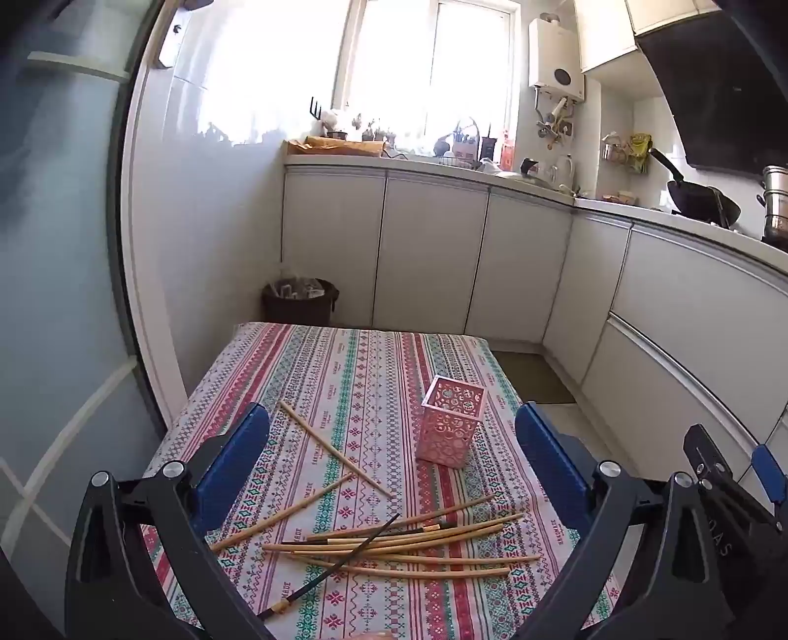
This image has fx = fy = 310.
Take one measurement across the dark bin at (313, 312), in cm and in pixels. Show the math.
Real size ~ 26.0 cm
Opposite edges: (261, 298), (335, 303)
Apparent size = sqrt((335 - 261)**2 + (303 - 298)**2) = 74 px
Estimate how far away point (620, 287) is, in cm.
78.7
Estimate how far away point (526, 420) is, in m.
0.099
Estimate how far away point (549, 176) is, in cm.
136.8
